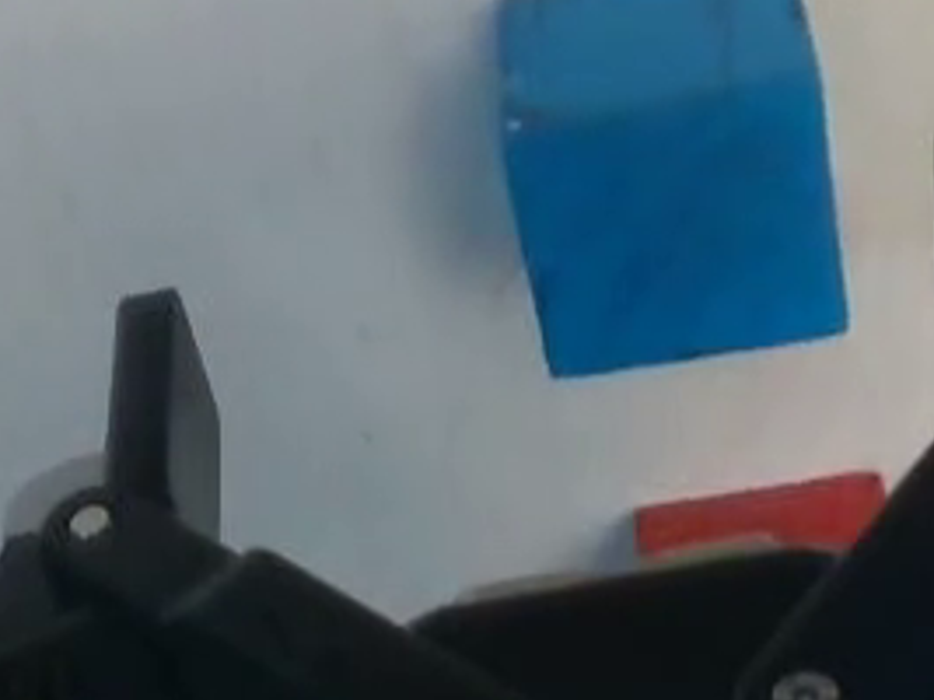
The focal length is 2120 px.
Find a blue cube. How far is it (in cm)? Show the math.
Pixel: (659, 85)
Edge pixels: (508, 185), (822, 133)
Apparent span = sqrt((822 - 508)^2 + (185 - 133)^2) = 318 px
Physical span ≈ 4.7 cm
Depth = focal length * physical span / apparent span = 2120 * 4.7 / 318 = 31.3 cm
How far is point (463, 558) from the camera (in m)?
0.446
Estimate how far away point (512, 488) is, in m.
0.433
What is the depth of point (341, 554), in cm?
44.7
